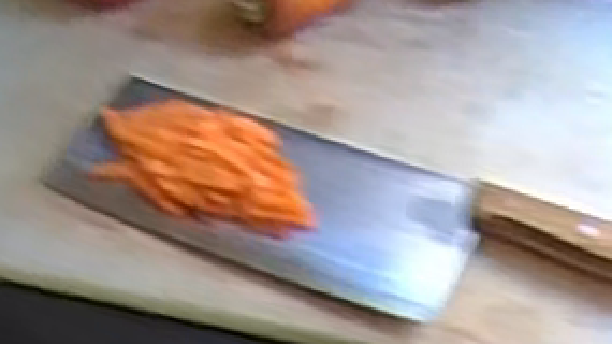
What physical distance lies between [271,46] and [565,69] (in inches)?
7.32

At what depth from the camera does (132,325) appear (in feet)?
2.340

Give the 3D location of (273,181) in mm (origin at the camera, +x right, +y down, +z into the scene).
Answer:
(-17, 5, 747)

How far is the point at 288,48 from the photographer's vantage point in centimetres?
84.9

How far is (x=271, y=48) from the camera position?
84.3 cm

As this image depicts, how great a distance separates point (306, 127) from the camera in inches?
32.08

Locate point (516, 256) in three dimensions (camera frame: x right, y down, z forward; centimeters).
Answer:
(11.2, 4.5, 73.4)

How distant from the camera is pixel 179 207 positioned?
74.1cm

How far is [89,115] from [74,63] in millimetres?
50

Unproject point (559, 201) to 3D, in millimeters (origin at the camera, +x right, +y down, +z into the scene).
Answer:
(140, 16, 766)

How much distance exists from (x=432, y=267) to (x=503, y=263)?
3.8cm

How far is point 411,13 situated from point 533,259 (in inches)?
9.04

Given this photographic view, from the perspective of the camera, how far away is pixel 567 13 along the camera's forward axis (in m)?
0.917

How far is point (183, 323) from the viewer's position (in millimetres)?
712

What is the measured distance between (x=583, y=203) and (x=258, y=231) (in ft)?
0.611

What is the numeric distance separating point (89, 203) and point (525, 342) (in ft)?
0.802

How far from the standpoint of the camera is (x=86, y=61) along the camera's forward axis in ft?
2.736

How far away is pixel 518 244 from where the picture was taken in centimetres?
73.7
